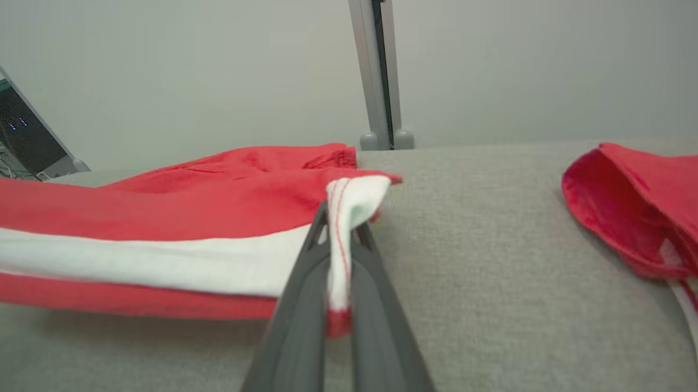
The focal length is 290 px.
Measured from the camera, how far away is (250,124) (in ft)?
2.143

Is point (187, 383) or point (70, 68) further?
point (70, 68)

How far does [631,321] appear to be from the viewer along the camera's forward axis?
0.128 metres

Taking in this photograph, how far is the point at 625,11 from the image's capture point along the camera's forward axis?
1.251 feet

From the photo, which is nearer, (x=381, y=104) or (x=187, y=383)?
(x=187, y=383)

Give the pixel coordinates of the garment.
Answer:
(147, 218)

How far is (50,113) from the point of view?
79.9cm

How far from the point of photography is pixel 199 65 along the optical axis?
58.7cm

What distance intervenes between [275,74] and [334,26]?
0.154m

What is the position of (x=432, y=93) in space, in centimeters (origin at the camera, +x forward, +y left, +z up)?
(52.1, -15.1, 18.6)

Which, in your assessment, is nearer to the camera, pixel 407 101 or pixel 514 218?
pixel 514 218

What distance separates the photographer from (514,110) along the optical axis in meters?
0.504

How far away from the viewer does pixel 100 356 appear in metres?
0.160

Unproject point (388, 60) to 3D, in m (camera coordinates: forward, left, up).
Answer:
(0.502, -0.070, 0.239)

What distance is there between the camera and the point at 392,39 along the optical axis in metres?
0.477

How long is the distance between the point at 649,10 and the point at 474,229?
0.476 m

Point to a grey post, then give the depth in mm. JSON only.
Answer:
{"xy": [373, 68], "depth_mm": 518}

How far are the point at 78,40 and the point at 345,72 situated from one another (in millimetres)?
641

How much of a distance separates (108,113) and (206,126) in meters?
0.313
